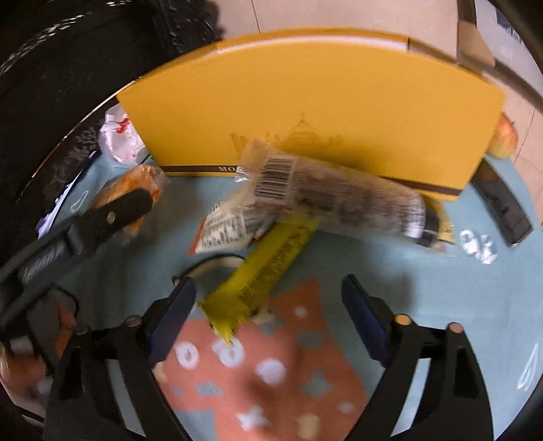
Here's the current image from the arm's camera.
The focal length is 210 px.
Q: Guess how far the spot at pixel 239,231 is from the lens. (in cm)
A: 13.6 cm
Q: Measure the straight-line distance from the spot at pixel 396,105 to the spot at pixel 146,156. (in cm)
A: 32.5 cm
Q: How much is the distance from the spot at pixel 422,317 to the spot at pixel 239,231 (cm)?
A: 13.7 cm
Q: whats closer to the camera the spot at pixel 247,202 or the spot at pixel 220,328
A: the spot at pixel 220,328
